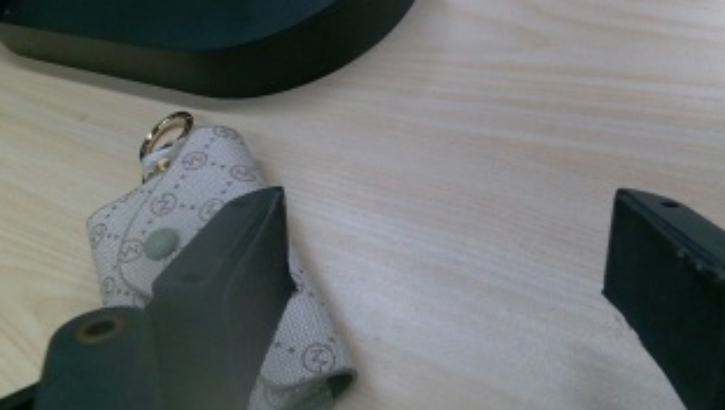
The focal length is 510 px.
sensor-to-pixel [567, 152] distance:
17cm
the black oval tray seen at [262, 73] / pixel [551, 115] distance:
12cm
